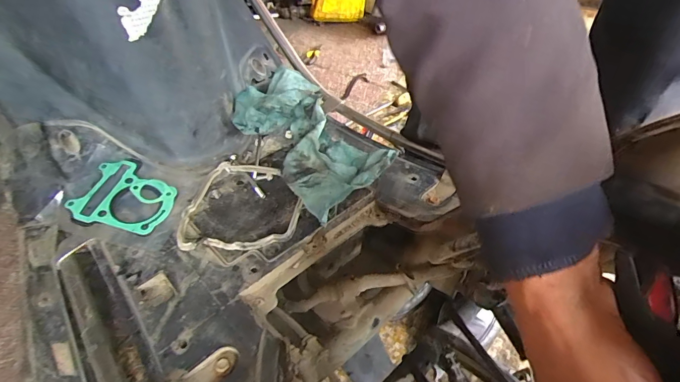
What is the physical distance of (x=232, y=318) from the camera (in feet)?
1.151

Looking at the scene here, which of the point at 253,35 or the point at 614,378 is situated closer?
the point at 614,378

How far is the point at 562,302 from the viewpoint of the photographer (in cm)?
18.8

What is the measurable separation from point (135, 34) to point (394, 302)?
1.431 feet

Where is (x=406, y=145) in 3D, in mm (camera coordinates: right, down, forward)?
(97, -66, 546)

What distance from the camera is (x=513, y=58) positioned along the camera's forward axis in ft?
0.611

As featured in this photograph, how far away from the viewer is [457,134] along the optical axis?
0.676 feet

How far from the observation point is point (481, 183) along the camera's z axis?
0.200 metres

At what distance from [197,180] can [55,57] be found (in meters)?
0.220

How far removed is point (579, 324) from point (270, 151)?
459 millimetres

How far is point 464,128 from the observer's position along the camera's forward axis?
202 mm

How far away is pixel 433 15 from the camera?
198 millimetres

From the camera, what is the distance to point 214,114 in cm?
52.3

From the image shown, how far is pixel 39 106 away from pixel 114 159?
10.3 cm

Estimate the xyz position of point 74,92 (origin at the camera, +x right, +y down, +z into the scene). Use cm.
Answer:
(-33.5, -12.5, 47.4)

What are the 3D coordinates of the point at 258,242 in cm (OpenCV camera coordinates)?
(-8.9, 5.6, 41.1)

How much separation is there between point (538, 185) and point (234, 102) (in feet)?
1.537

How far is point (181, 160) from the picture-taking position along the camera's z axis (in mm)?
518

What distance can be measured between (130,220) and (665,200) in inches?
20.38

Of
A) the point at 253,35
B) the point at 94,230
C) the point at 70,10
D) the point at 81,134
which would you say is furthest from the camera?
the point at 253,35

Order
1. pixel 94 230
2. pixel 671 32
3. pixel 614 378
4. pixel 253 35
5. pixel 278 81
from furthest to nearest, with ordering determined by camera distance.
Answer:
1. pixel 253 35
2. pixel 278 81
3. pixel 94 230
4. pixel 671 32
5. pixel 614 378

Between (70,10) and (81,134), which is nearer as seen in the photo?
(70,10)

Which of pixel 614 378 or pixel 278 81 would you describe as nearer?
pixel 614 378
